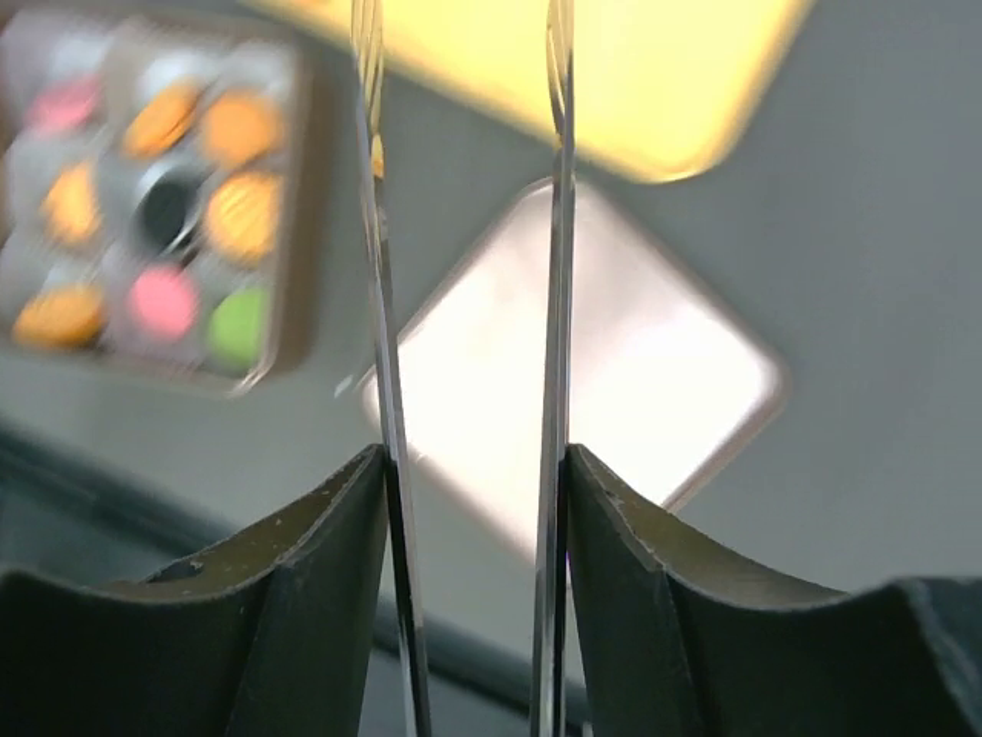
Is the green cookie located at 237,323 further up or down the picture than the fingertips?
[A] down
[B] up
B
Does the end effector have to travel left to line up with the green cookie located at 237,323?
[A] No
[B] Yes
B
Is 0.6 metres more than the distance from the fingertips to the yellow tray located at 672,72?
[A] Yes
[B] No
A
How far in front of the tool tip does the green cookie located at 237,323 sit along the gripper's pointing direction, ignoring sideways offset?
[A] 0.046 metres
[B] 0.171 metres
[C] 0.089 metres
B
